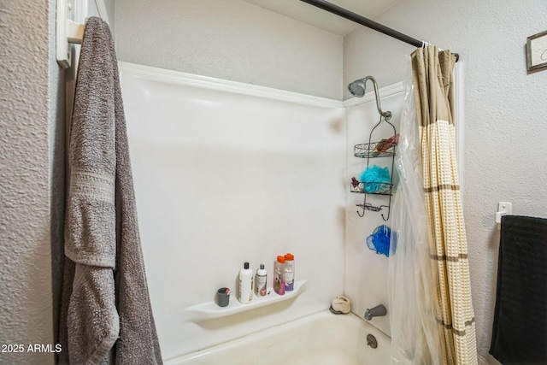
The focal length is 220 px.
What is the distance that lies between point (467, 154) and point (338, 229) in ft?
2.77

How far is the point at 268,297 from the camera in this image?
1.28 metres

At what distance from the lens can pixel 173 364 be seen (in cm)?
108

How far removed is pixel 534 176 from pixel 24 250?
4.99ft

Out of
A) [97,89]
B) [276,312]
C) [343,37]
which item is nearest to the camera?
[97,89]

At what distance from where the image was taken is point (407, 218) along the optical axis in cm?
97

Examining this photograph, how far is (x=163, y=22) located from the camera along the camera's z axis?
116cm

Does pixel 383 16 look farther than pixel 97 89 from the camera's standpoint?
Yes

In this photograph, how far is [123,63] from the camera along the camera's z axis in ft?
3.31

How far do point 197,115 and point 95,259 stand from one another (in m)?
0.86

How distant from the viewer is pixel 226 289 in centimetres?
120

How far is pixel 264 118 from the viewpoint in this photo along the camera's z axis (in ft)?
4.29

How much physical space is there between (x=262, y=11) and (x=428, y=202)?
1447 millimetres

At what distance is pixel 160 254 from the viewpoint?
110cm

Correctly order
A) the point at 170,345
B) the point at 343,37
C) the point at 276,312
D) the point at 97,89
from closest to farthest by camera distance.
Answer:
the point at 97,89, the point at 170,345, the point at 276,312, the point at 343,37

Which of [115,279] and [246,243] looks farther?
[246,243]

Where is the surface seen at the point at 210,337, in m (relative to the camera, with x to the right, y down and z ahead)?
(-0.34, 0.84, 1.20)

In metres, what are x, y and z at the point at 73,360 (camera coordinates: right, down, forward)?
(-0.40, 0.35, 0.44)

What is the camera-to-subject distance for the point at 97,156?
1.55 ft

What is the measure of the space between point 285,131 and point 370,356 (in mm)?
1463

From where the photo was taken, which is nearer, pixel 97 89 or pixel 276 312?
pixel 97 89

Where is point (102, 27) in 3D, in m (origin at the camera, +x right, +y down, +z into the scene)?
(-0.40, -0.37, 0.52)

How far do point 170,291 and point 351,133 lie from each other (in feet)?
4.77
